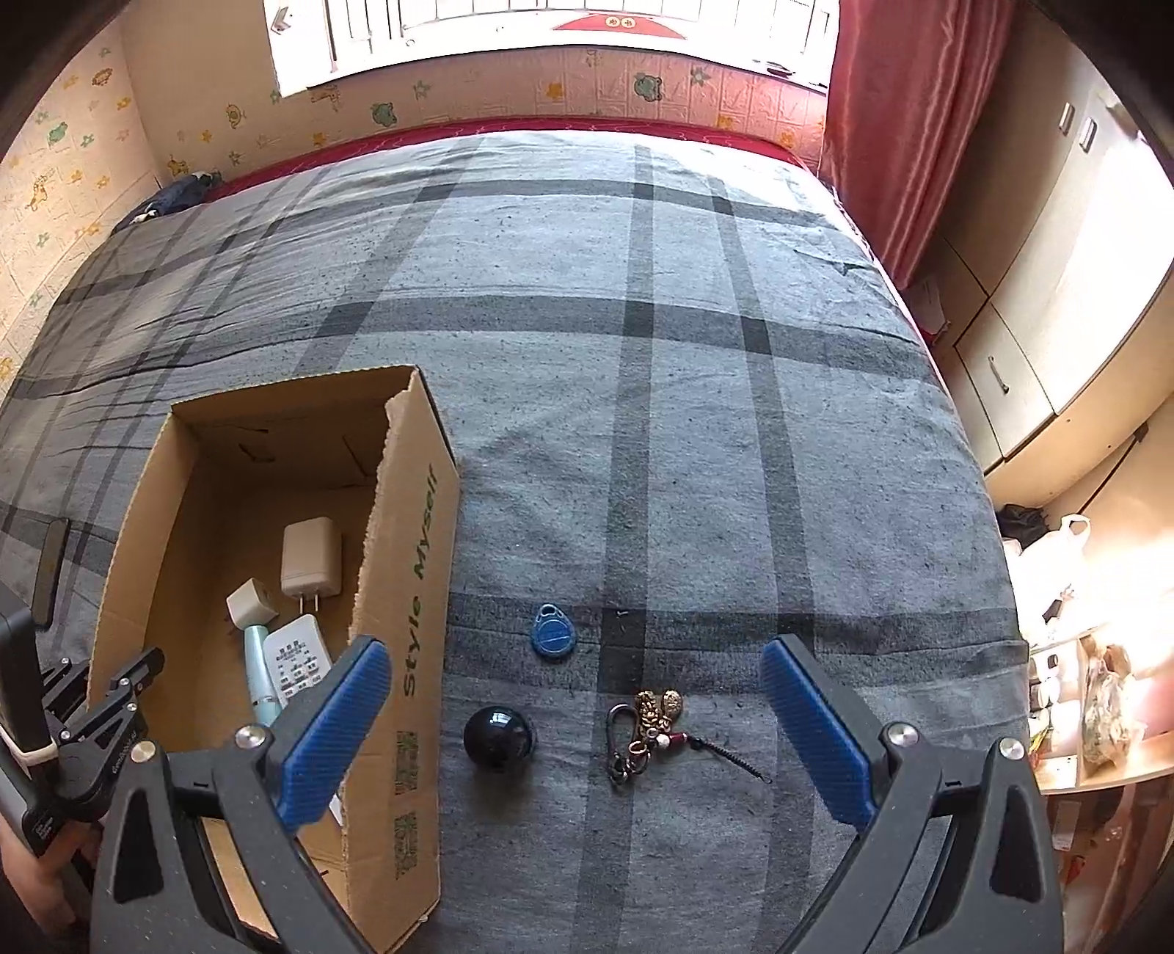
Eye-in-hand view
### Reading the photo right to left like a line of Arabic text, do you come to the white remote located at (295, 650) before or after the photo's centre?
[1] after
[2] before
1

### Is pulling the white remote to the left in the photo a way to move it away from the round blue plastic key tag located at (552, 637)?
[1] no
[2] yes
2

